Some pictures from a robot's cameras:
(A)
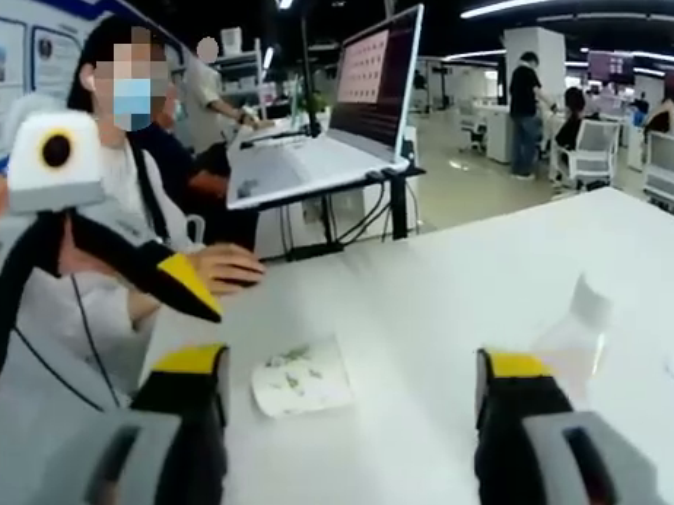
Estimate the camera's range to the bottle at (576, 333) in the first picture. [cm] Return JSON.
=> {"estimate_cm": 27.5}
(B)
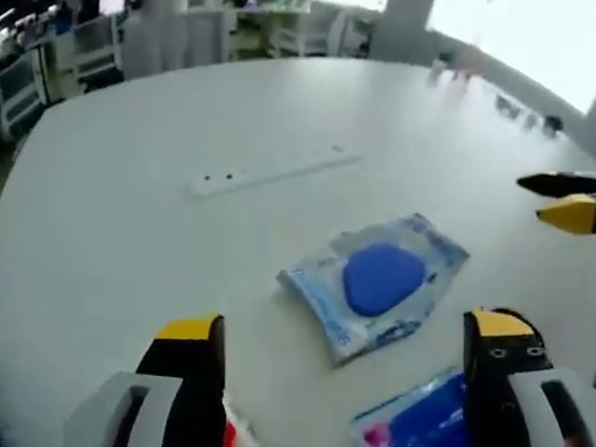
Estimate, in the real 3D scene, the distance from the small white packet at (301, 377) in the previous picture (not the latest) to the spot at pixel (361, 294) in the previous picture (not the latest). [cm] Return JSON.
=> {"estimate_cm": 18.7}
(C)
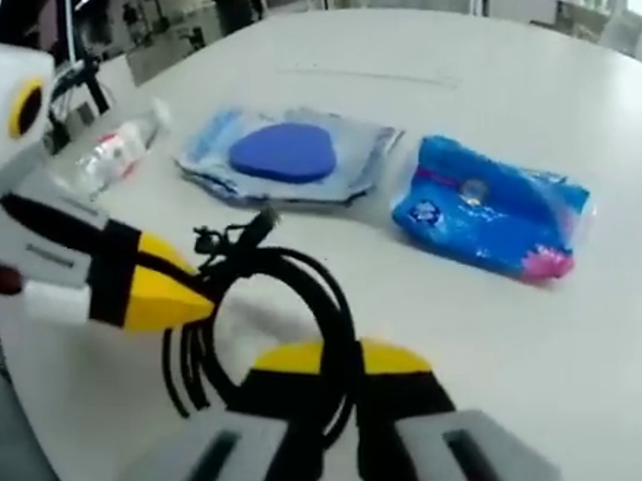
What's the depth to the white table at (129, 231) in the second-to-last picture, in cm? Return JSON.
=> {"estimate_cm": 30.8}
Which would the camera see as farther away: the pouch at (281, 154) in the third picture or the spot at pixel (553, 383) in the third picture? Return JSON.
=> {"estimate": "pouch at (281, 154) in the third picture"}
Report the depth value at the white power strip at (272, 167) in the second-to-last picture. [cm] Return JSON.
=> {"estimate_cm": 41.9}
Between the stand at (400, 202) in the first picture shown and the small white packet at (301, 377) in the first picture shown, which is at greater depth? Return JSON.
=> {"estimate": "stand"}
